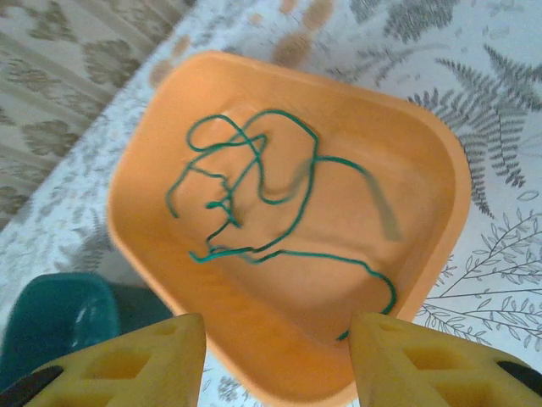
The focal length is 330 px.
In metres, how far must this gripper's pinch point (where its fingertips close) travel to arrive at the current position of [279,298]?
0.147

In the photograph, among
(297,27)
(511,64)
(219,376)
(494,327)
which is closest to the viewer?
(494,327)

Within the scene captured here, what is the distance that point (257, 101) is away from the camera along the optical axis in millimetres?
271

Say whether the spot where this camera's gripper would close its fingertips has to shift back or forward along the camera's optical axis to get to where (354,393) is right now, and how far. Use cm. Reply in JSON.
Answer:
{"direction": "forward", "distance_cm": 4.6}

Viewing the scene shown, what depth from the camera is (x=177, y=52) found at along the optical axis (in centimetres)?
38.3

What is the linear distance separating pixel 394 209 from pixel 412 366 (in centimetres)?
15.8

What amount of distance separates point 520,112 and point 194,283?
23.3 centimetres

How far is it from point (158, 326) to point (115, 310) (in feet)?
0.583

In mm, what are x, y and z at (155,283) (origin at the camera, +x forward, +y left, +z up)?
(216, 77, -53)

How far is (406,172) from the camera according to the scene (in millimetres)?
209

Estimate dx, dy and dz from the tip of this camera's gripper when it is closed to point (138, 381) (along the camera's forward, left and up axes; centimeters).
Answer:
(-3.4, 2.6, 0.3)

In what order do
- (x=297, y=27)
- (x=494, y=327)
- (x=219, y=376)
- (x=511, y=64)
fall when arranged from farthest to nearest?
(x=297, y=27), (x=219, y=376), (x=511, y=64), (x=494, y=327)

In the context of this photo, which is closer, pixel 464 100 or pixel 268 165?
pixel 464 100

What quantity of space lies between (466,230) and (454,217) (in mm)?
66

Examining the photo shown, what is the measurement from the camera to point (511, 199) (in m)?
0.181

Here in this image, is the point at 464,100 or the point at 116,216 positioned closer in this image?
the point at 464,100

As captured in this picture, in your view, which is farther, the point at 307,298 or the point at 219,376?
the point at 219,376

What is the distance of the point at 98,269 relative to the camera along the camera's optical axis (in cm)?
36.2

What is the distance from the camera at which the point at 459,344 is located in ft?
0.229

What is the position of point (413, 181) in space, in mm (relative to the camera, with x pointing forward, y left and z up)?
(206, -88, 13)

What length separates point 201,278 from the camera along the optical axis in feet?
0.821

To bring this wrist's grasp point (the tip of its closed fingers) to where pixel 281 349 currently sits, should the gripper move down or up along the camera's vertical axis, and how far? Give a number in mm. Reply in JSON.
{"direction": "down", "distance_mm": 55}

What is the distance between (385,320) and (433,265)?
0.212ft

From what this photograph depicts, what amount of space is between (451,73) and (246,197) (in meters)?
0.171

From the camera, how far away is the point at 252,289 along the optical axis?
248mm

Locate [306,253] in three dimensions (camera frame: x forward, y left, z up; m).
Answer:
(0.233, -0.024, -0.035)

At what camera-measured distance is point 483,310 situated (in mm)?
176
